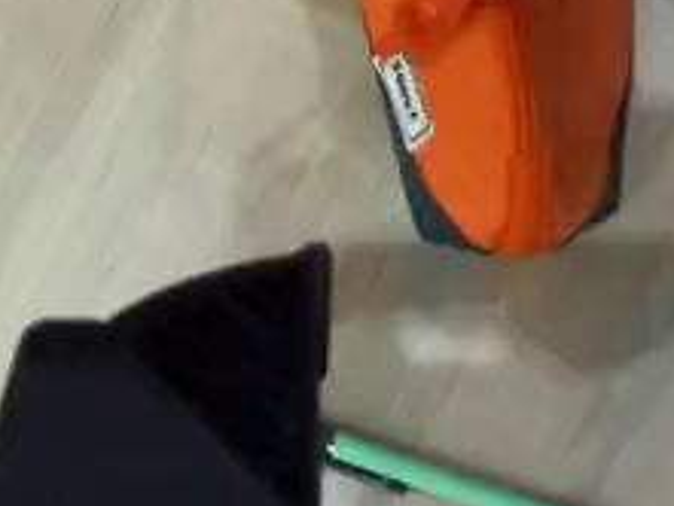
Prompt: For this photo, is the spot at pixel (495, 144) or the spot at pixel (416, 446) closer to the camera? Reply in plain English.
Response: That's the spot at pixel (495, 144).

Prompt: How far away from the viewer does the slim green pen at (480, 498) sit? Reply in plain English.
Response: It's 41.4 cm away.

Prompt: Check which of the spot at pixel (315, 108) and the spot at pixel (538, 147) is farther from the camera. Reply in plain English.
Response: The spot at pixel (315, 108) is more distant.

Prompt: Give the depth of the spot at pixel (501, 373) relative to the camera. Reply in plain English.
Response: Its depth is about 42.4 cm.

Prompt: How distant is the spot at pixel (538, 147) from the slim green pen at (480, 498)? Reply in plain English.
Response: Roughly 13.6 cm in a straight line.

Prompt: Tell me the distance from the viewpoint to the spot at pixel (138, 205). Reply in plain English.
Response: Roughly 44.5 cm.

